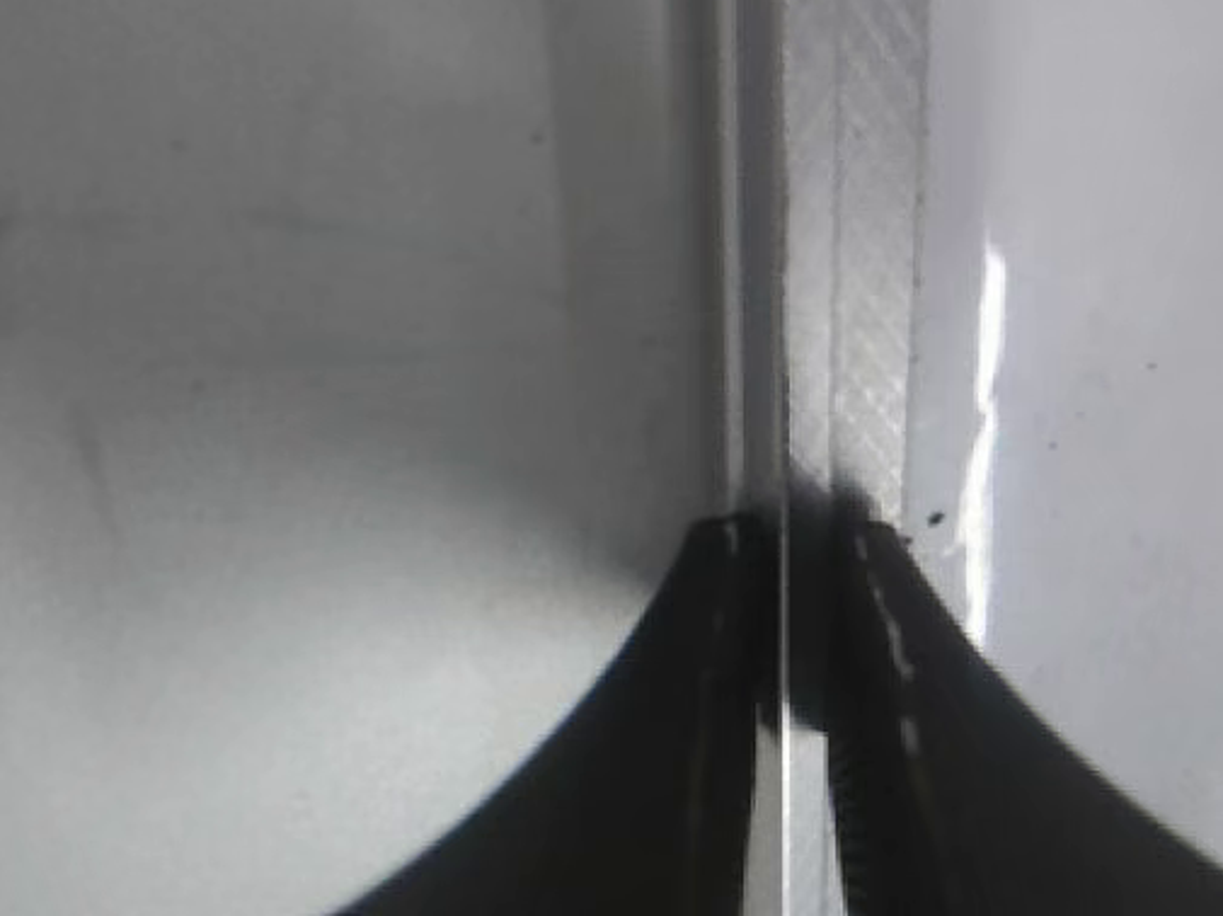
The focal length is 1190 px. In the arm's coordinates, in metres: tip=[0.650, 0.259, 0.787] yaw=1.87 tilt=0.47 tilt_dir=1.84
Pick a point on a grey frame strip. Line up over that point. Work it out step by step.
Grey frame strip: at (851, 117)
Where the gripper would land: (778, 646)
Gap right in the picture ≈ 0.008 m
Gap up in the picture ≈ 0.053 m
Picture right, in the arm's axes = (cos(yaw), sin(yaw)) = (cos(1.87), sin(1.87)) = (-0.295, 0.956)
Picture up, in the arm's axes = (-sin(yaw), cos(yaw)) = (-0.956, -0.295)
Move = gap right × picture right + gap up × picture up = 0.008 × (-0.295, 0.956) + 0.053 × (-0.956, -0.295) = (-0.053, -0.008) m
Target = tip + move = (0.650, 0.259) + (-0.053, -0.008) = (0.597, 0.251) m
Length of the move = √((-0.053)² + (-0.008)²) = 0.054 m
Lined up already (within 0.02 m)? 0.054 ≥ 0.02, so no
